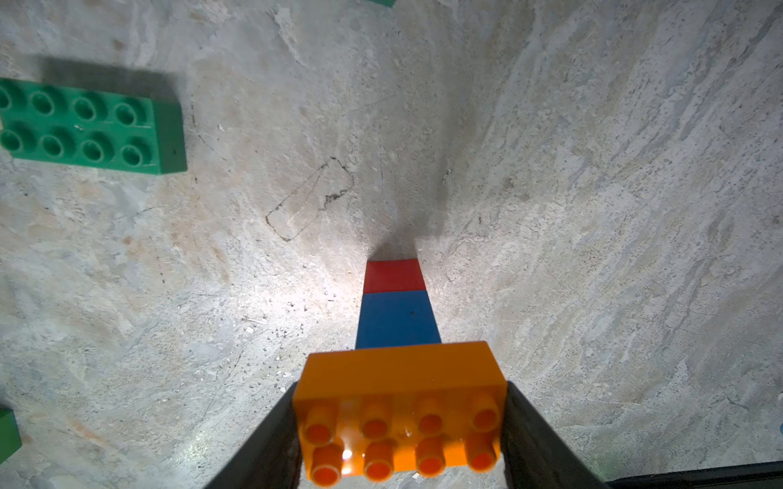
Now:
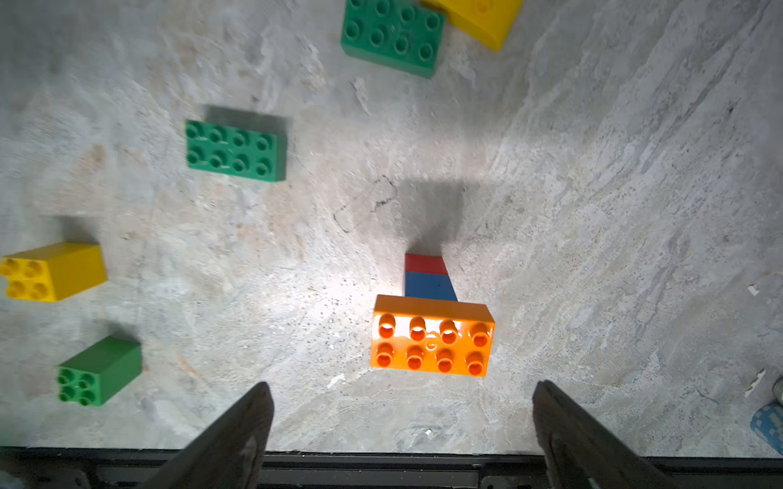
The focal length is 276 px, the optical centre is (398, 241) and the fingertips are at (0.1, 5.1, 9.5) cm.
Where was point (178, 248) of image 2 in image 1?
[39, 278]
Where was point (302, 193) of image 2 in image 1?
[215, 188]
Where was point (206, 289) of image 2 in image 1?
[94, 332]
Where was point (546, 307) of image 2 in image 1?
[556, 319]
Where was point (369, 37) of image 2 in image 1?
out of view
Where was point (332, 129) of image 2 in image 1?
[248, 90]
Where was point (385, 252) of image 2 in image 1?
[345, 263]
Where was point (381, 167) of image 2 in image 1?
[328, 145]
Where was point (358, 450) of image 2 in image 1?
out of view
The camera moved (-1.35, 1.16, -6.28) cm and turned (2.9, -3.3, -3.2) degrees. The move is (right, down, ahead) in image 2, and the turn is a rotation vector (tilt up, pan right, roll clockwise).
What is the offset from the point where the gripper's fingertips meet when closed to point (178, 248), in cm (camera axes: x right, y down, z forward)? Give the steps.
In image 1: (39, 278)
Lens distortion: small
Without the rotation = (39, 278) rotated by (-2.9, 3.3, 3.2) degrees = (75, 271)
Shift in x = 75 - 178 = -103 px
Pixels from centre = 75 - 398 = -323 px
Depth = (focal length * move right - pixels from centre * move ahead) / shift = (276 * (-1.35) - (-323) * (-6.28)) / (-103) = (-372.6 - 2028.44) / (-103) = -2401.04 / (-103) = 23.3 cm
Right of the camera = (x - centre x) * depth / focal length = (178 - 398) * 23.3 / 276 = -18.6 cm
Down from the camera = (y - centre y) * depth / focal length = (248 - 241) * 23.3 / 276 = 0.6 cm
From the fingertips = (right, down, depth) - fingertips = (-18.6, 0.6, 23.3) - (0.1, 5.1, 9.5) = (-18.7, -4.5, 13.8) cm
Between the fingers? no
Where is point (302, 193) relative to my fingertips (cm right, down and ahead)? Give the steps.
In image 1: (215, 188)
Lens distortion: small
Without the rotation = (215, 188) rotated by (-2.9, 3.3, 3.2) degrees = (241, 195)
Shift in x = 241 - 302 = -61 px
Pixels from centre = 241 - 398 = -157 px
Depth = (focal length * move right - pixels from centre * move ahead) / shift = (276 * (-1.35) - (-157) * (-6.28)) / (-61) = (-372.6 - 985.96) / (-61) = -1358.56 / (-61) = 22.3 cm
Right of the camera: about -7.8 cm
Down from the camera: about -3.6 cm
From the fingertips = (right, down, depth) - fingertips = (-7.8, -3.6, 22.3) - (0.1, 5.1, 9.5) = (-7.9, -8.7, 12.8) cm
Between the fingers? no
